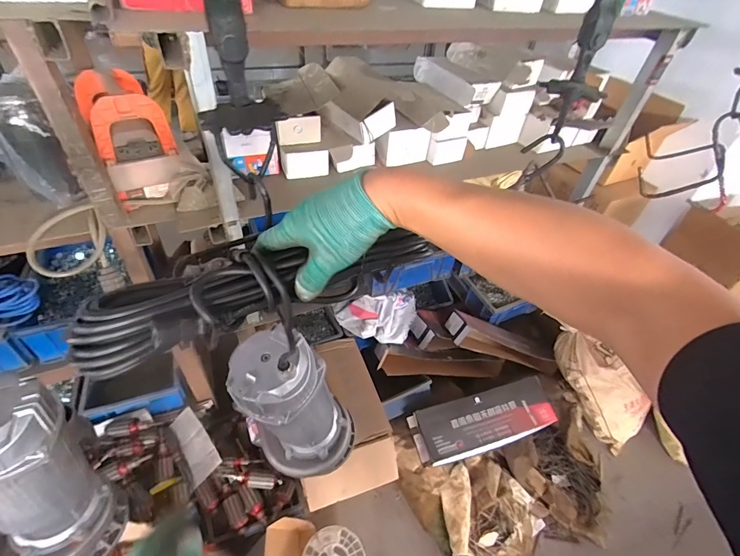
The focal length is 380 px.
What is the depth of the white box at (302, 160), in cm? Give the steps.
Endpoints: (299, 117), (307, 178)
True size: about 17.2 cm
Apparent size = sqrt((307 - 299)^2 + (178 - 117)^2) = 62 px
Distance from the camera = focal length * true size / apparent size = 380 * 17.2 / 62 = 105.4 cm
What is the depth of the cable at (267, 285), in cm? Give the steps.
Endpoints: (69, 353), (424, 238)
True size: about 36.3 cm
Apparent size = sqrt((424 - 69)^2 + (353 - 238)^2) = 373 px
Distance from the camera = focal length * true size / apparent size = 380 * 36.3 / 373 = 37.0 cm
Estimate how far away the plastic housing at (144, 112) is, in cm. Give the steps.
Endpoints: (91, 130), (171, 130)
True size: about 17.5 cm
Apparent size = 171 - 91 = 80 px
Distance from the camera = focal length * true size / apparent size = 380 * 17.5 / 80 = 83.1 cm
